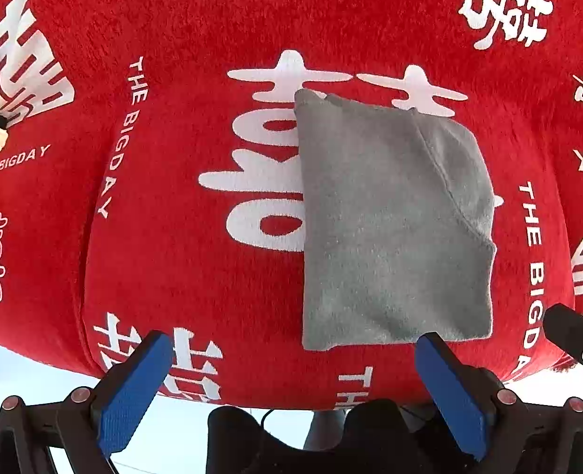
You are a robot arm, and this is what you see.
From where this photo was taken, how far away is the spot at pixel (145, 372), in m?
Approx. 0.089 m
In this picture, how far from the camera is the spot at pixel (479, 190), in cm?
Approx. 27.0 cm
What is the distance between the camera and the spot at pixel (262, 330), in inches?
Approx. 12.2 in
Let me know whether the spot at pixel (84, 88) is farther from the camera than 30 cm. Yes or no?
Yes
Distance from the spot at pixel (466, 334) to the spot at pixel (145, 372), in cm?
Approx. 29.5 cm
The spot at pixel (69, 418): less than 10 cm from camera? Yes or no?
Yes
